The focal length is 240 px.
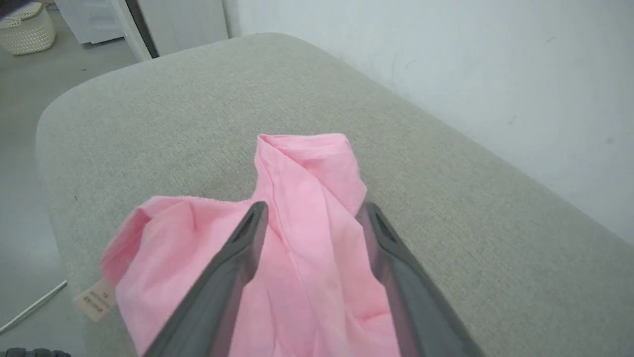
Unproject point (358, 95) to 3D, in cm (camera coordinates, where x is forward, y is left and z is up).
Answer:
(36.9, -6.7, 12.4)

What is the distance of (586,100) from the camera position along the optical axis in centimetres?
32.6

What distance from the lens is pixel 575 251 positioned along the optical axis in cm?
23.3

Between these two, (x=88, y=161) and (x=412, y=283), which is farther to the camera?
(x=88, y=161)

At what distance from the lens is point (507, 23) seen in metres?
0.355

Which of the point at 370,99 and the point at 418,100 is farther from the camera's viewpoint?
the point at 418,100

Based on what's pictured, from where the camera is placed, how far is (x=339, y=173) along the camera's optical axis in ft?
0.688

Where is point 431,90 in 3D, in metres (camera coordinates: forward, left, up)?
(0.500, -0.241, 0.179)

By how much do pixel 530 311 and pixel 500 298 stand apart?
0.085ft

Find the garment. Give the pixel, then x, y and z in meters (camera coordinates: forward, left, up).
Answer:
(312,188), at (0.194, 0.001, -0.009)

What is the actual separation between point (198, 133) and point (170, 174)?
0.061 meters

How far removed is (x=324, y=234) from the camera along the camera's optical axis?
0.172 meters

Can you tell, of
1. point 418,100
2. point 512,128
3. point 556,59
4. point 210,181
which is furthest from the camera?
point 418,100

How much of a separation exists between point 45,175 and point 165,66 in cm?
22.5

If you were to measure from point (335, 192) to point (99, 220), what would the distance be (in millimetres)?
229

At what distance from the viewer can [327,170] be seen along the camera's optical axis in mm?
209

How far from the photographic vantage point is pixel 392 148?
295 mm

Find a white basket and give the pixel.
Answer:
(26, 27)

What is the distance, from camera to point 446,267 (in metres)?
0.204
